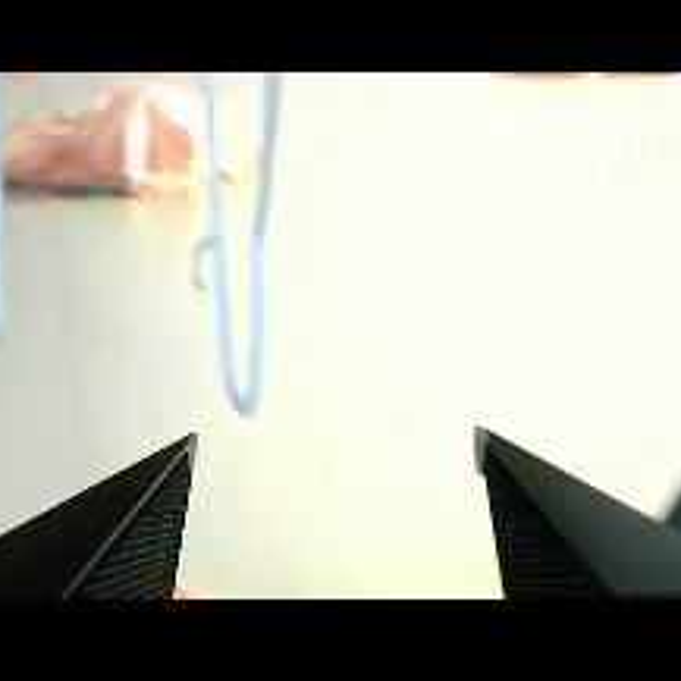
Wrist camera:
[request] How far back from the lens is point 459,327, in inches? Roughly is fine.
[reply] 12
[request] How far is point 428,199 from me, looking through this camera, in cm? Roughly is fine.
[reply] 30
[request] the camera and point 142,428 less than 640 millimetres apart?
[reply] Yes
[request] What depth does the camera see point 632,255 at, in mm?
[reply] 280
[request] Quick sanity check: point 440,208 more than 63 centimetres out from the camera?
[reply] No
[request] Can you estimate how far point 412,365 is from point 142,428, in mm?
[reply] 129
